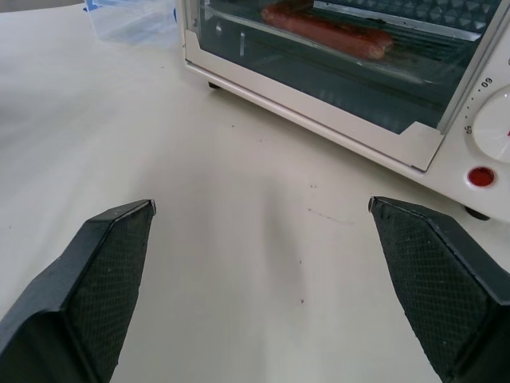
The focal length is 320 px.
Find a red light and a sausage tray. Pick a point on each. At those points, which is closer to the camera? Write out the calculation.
Red light: at (480, 175), depth ≈ 19.4 cm
Sausage tray: at (335, 36), depth ≈ 23.8 cm
Depths: 19.4 < 23.8
Answer: red light
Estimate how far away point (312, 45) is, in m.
0.25
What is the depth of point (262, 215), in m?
0.22
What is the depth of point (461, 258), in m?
0.06
